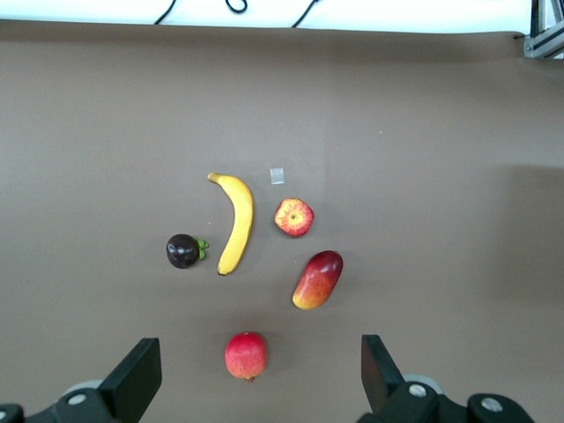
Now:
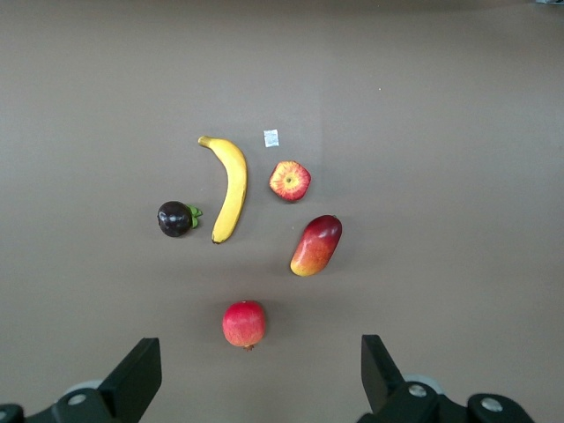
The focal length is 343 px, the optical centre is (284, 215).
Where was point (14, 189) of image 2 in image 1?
[31, 218]
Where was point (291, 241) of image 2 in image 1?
[293, 274]
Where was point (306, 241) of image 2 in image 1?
[308, 276]
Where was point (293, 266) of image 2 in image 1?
[295, 299]
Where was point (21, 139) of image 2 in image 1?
[41, 172]
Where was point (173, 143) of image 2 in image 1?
[184, 178]
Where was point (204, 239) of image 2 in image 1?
[209, 270]
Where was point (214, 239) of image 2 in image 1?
[220, 271]
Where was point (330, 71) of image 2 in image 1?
[334, 115]
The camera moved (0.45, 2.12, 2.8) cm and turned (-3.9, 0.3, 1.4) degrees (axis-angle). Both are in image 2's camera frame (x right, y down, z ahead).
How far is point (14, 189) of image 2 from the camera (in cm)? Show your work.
Same point in image 1: (31, 218)
Lens distortion: small
With the camera's turn undone = (31, 218) rotated by (3.9, -0.3, -1.4) degrees = (28, 201)
Shift in x = 28 − 14 = 14 px
Pixels from centre = 28 − 284 = -256 px
Depth = (focal length × move right − pixels from centre × move ahead) ÷ shift = (343 × 0.45 − (-256) × 2.8) ÷ 14 = (154.35 − (-716.8)) ÷ 14 = 871.15 ÷ 14 = 62.2 cm
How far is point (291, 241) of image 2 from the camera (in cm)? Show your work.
Same point in image 1: (293, 274)
Lens distortion: small
With the camera's turn undone = (293, 274) rotated by (3.9, -0.3, -1.4) degrees = (292, 250)
Shift in y = 250 − 241 = 9 px, too small to triangulate
Depth by eye ≈ 63.9 cm
